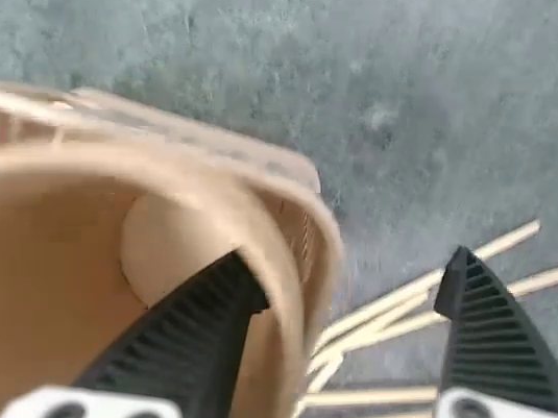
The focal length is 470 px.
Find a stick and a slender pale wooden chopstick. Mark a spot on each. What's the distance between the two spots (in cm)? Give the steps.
Stick: at (347, 343), depth: about 25.9 cm
Slender pale wooden chopstick: at (524, 232), depth: about 26.0 cm
Difference in the image plane: about 11.3 cm
Depth difference = 26.0 - 25.9 = 0.1 cm
Total distance = sqrt(difference in the image plane^2 + depth difference^2) = sqrt(11.3^2 + 0.1^2) = 11.3 cm
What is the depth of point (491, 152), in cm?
26.0
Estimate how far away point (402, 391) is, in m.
0.261
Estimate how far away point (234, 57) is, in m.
0.264
